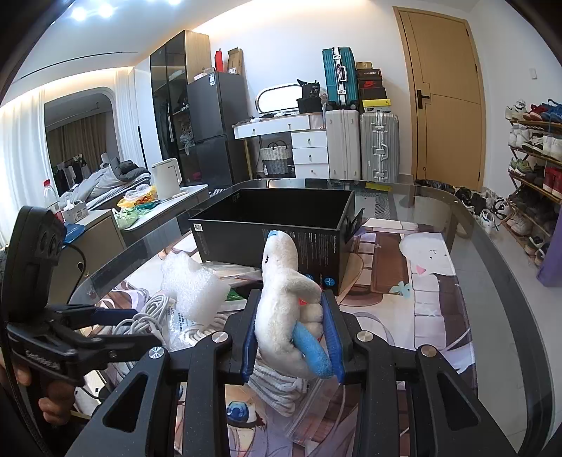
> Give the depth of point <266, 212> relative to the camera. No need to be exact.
~0.3 m
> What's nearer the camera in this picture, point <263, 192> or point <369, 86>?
point <263, 192>
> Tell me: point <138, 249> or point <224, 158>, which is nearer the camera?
point <138, 249>
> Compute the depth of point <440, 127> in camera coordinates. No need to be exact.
~1.6 m
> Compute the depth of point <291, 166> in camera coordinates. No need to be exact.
~2.1 m
